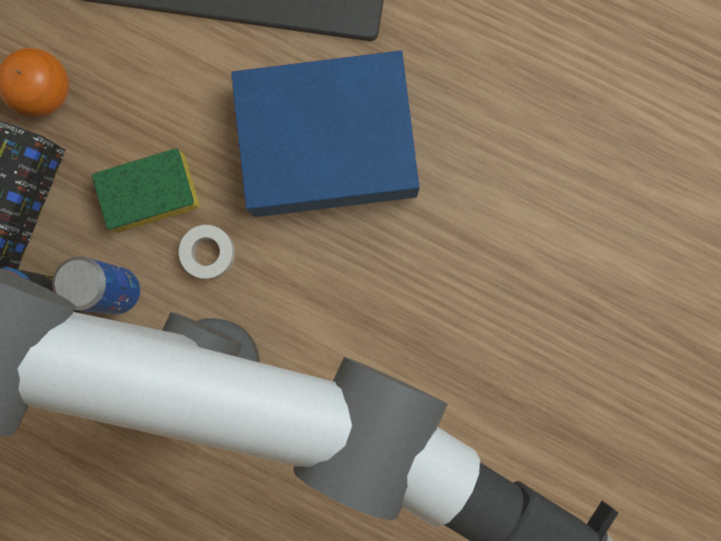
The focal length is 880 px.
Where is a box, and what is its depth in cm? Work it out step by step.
Position in the image: (325, 133)
Edges: (239, 144), (411, 123)
Size in the image = √((411 - 239)² + (144 - 123)²) = 173 px
Actual size ≈ 18.5 cm
Depth = focal length · actual size / size in the image = 880 · 18.5 / 173 = 94.1 cm
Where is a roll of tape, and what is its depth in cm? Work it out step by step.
Position in the image: (192, 243)
Edges: (182, 239), (232, 264)
Size in the image = √((232 - 182)² + (264 - 239)²) = 56 px
Actual size ≈ 6.2 cm
Depth = focal length · actual size / size in the image = 880 · 6.2 / 56 = 97.4 cm
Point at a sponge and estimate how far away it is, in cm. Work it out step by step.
Position in the image: (145, 190)
Edges: (100, 204), (190, 177)
Size in the image = √((190 - 100)² + (204 - 177)²) = 94 px
Actual size ≈ 10.4 cm
Depth = focal length · actual size / size in the image = 880 · 10.4 / 94 = 97.4 cm
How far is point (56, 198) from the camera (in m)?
1.006
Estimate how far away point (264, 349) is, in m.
0.987
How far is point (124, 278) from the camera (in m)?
0.938
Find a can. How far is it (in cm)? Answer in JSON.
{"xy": [96, 286], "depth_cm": 86.2}
